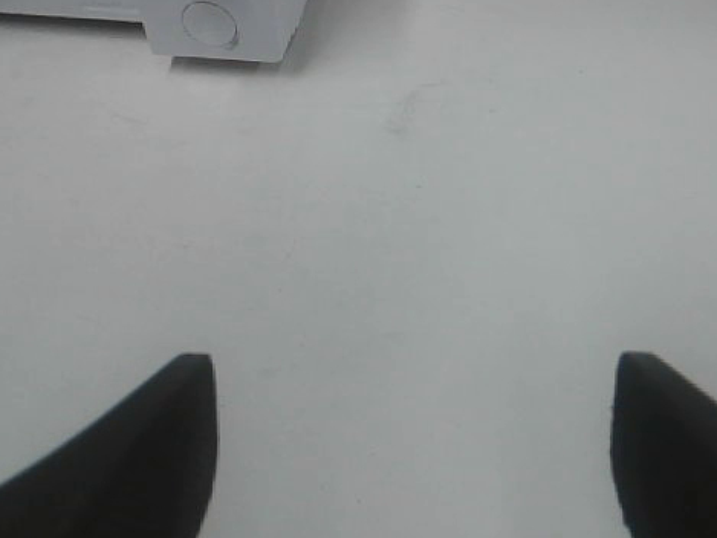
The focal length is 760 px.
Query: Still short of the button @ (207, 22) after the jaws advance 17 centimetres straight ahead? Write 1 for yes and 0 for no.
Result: 1
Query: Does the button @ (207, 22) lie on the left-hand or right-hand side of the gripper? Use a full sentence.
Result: With respect to the fingers, the button @ (207, 22) is located on the left.
